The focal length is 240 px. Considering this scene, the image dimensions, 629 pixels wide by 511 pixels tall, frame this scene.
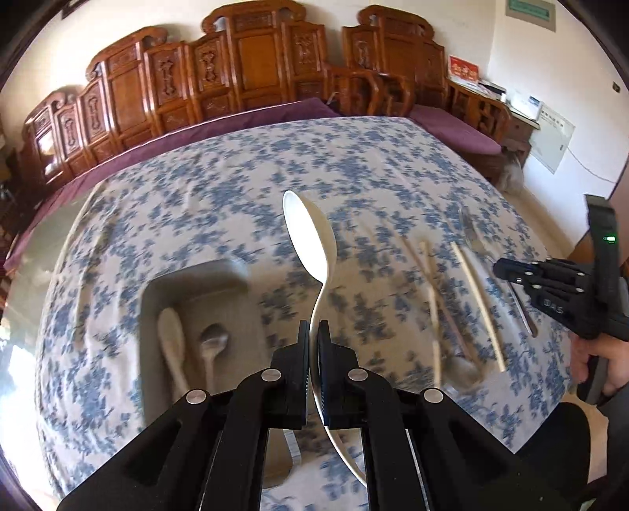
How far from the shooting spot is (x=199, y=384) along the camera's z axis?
0.202 m

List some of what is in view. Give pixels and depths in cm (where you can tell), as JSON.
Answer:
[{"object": "metal spoon", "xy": [212, 346], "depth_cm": 22.0}, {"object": "white spoon", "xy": [310, 232]}, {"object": "grey tray", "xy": [196, 283], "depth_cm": 23.9}]

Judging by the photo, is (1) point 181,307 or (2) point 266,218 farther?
(2) point 266,218

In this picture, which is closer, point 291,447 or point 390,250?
point 291,447

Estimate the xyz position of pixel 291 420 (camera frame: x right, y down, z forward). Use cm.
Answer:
(-0.7, 4.6, 6.2)

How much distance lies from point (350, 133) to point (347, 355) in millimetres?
570

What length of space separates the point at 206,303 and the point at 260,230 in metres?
0.126

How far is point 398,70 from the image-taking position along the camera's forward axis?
984mm

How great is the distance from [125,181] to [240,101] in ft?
2.632

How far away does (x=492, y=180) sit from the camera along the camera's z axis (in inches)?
39.42

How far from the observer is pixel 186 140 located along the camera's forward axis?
82.0cm

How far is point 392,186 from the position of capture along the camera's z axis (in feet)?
1.279

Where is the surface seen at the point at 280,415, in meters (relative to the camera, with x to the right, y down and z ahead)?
(-0.010, 0.044, 0.062)

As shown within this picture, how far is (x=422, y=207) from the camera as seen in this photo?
14.05 inches

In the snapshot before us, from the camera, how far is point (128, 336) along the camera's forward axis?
0.745ft

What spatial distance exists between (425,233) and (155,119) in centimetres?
131.8

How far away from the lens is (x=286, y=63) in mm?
880

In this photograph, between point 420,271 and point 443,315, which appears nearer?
point 443,315
